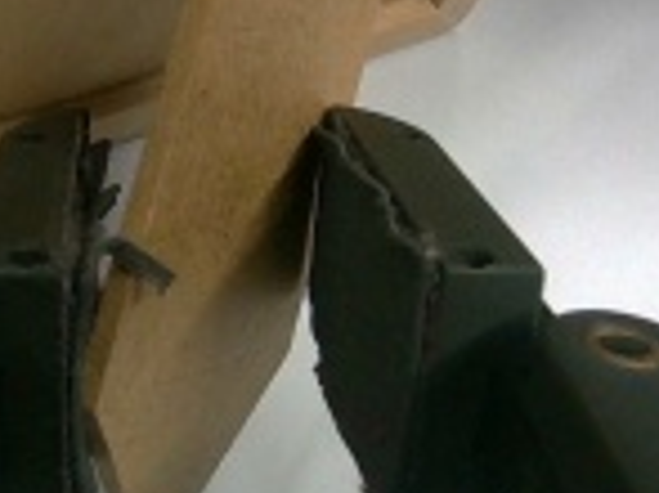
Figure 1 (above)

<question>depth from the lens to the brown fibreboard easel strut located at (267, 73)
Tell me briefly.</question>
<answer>Somewhere near 8.5 cm.</answer>
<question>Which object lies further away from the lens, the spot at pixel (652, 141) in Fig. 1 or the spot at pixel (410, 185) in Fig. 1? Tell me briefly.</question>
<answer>The spot at pixel (652, 141) in Fig. 1 is further away.</answer>
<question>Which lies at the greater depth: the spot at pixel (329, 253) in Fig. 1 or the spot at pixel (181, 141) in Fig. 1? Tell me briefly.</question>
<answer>The spot at pixel (329, 253) in Fig. 1 is more distant.</answer>
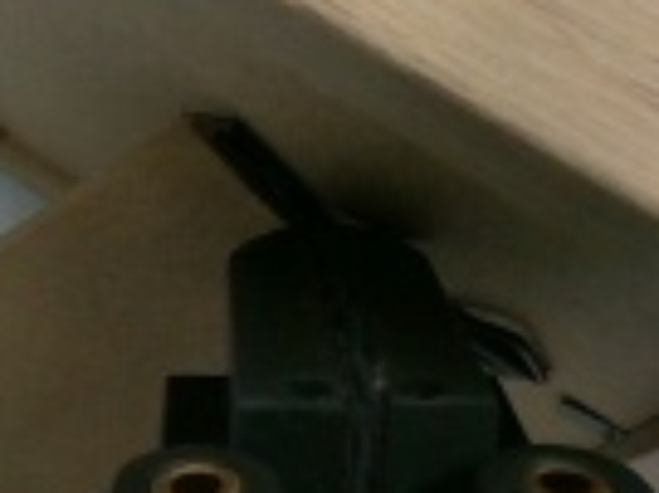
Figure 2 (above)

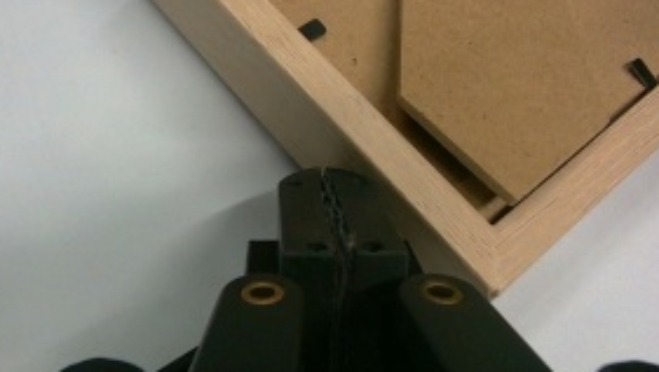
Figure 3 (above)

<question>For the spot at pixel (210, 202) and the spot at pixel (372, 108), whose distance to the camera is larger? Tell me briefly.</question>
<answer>The farther one is the spot at pixel (210, 202).</answer>
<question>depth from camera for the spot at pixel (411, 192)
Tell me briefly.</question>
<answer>Around 9.2 cm.</answer>
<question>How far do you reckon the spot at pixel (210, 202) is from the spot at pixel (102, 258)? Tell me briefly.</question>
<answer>Roughly 2.8 cm.</answer>
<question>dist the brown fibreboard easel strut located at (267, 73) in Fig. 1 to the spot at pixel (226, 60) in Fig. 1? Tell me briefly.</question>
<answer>Around 0.9 cm, point to point.</answer>
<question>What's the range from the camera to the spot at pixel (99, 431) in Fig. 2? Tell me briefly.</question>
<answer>About 12.6 cm.</answer>
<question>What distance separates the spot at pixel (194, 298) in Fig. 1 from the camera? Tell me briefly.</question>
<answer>About 8.6 cm from the camera.</answer>
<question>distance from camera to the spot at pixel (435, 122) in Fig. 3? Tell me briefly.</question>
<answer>11.5 cm.</answer>
